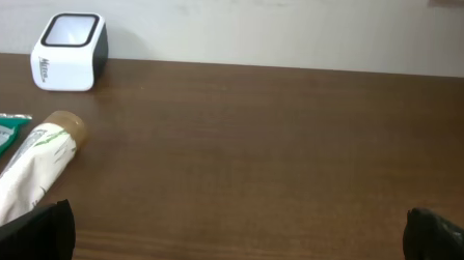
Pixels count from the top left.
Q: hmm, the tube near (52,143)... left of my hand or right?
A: left
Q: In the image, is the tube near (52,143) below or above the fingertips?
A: above
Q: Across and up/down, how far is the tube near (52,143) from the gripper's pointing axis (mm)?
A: 177 mm left, 102 mm down
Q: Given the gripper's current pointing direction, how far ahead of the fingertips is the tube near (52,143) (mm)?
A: 210 mm
